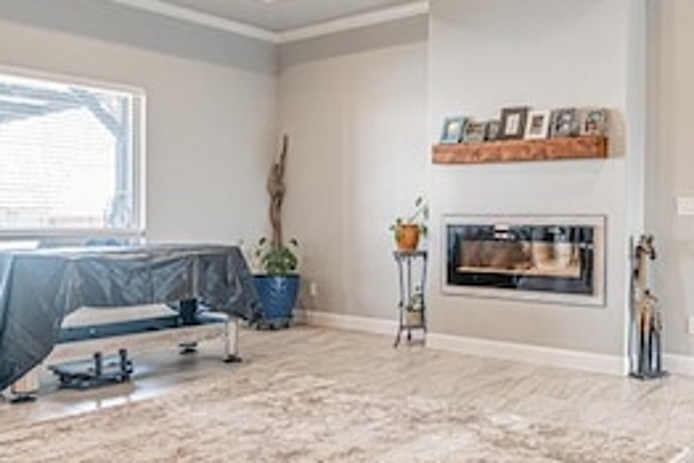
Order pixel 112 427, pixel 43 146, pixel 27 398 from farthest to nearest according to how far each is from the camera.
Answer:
1. pixel 43 146
2. pixel 27 398
3. pixel 112 427

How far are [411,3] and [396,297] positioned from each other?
269 cm

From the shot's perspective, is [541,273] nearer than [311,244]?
Yes

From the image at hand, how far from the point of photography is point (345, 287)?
22.8ft

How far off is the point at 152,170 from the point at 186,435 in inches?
140

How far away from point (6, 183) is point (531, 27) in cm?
419

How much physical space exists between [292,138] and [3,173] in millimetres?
2445

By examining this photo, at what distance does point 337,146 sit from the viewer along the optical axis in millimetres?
7024

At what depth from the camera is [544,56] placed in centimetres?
488

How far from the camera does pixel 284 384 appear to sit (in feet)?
15.4

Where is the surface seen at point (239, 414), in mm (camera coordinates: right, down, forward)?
(-511, 991, 4055)

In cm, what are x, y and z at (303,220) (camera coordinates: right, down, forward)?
(-34, -12, 738)

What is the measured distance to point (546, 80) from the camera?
192 inches

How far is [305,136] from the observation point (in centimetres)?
733

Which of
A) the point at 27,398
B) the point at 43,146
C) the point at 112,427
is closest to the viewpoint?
the point at 112,427

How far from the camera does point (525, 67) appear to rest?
501cm

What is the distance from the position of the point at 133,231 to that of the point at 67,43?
1.61 metres

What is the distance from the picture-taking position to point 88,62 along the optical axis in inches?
254

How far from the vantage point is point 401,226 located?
5.92 meters

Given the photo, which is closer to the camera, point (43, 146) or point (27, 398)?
point (27, 398)

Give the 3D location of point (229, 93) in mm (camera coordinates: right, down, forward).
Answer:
(-1032, -1368, 7315)

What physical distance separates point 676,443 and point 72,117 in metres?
5.40
